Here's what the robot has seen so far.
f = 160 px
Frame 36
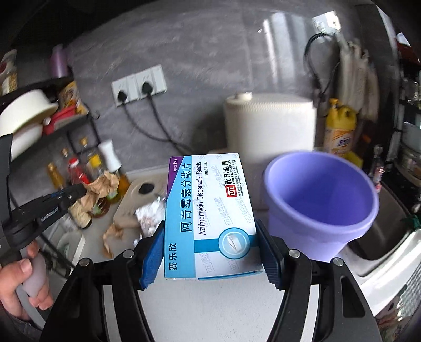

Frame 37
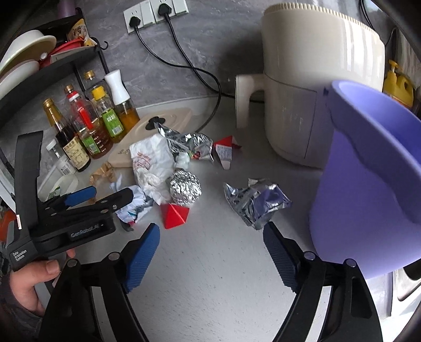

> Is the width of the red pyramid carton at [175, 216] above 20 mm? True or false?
true
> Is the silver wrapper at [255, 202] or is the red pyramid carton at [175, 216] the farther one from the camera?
Of the silver wrapper at [255, 202] and the red pyramid carton at [175, 216], the more distant from the viewpoint is the red pyramid carton.
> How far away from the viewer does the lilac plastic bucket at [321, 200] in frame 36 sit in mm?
Along the camera's viewing axis, the lilac plastic bucket at [321, 200] in frame 36 is 289 mm out.
